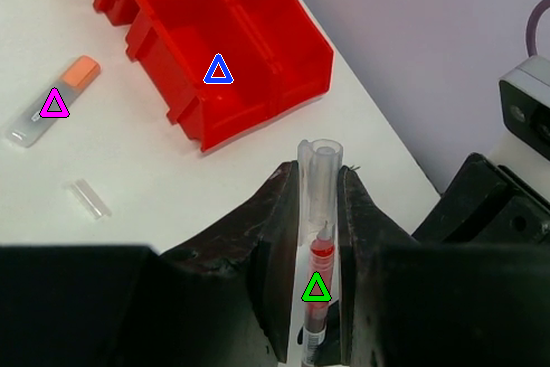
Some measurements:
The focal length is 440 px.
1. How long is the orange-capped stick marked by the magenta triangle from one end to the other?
about 0.113 meters
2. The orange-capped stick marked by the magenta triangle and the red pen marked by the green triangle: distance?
about 0.374 meters
